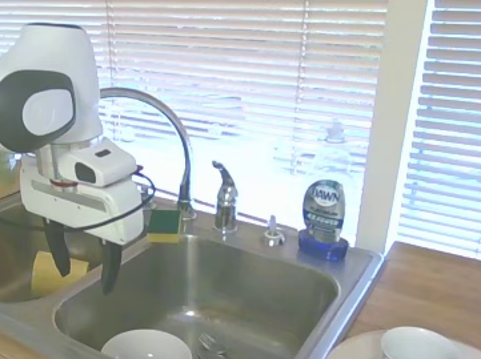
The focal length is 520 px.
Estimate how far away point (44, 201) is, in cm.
71.3
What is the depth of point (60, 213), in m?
0.699
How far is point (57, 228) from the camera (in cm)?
73.5
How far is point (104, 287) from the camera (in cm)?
71.2
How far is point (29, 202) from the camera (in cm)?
73.6
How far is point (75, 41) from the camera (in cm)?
57.8
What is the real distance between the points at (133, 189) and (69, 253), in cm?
18.4
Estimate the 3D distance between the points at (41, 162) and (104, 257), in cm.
14.6
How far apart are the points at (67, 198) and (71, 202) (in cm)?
1.0
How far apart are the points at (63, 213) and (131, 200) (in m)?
0.114
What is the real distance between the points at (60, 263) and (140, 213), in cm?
17.9
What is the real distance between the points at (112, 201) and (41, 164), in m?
0.105
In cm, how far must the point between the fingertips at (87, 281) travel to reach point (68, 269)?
4.0
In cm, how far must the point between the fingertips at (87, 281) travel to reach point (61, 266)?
4.4
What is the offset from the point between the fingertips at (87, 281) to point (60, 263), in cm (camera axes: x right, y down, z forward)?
-4.0, -2.4, 0.7
